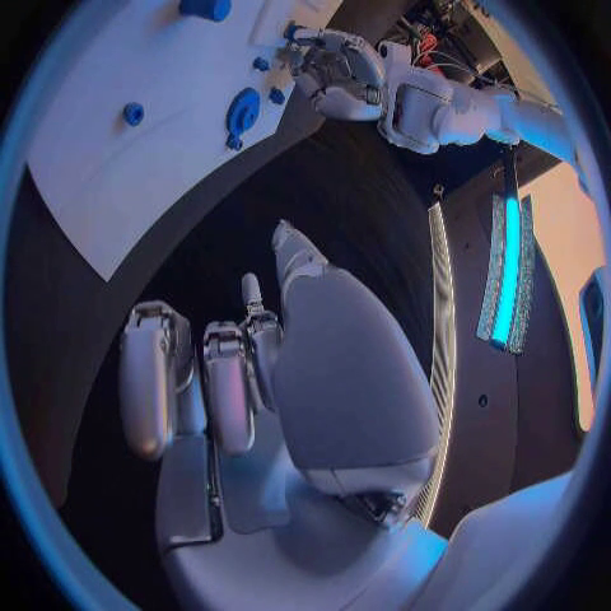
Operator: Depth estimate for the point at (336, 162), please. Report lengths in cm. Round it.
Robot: About 116 cm
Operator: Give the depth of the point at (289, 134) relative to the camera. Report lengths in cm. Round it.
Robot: About 40 cm
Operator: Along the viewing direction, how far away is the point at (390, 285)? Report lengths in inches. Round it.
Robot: About 42 in
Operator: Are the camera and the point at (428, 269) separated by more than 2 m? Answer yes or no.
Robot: No
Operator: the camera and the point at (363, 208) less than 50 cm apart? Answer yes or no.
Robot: No
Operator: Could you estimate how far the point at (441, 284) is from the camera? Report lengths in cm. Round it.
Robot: About 135 cm
